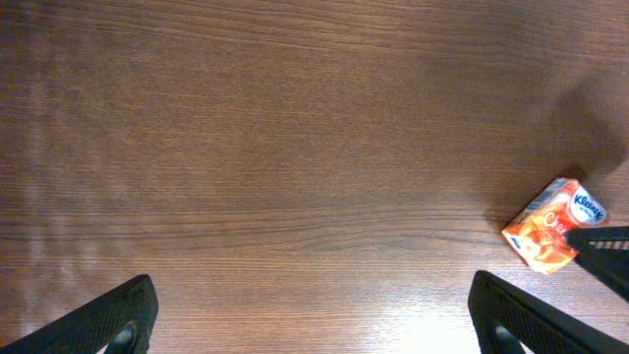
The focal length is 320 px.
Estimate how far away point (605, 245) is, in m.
0.270
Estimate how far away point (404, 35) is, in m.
0.271
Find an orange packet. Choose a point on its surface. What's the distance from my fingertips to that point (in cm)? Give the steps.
Where the fingertips would meet: pixel (312, 290), depth ~ 9.5 cm
Orange packet: pixel (564, 209), depth ~ 27.4 cm
Forward = object depth - fingertip depth = 27.4 - 9.5 = 17.9 cm
Right of the fingertips ~ 21.8 cm
Down from the fingertips ~ -0.6 cm
Straight-line distance = sqrt(forward**2 + right**2 + down**2) = sqrt(17.9**2 + 21.8**2 + (-0.6)**2) = 28.2 cm
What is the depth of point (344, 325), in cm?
28.5
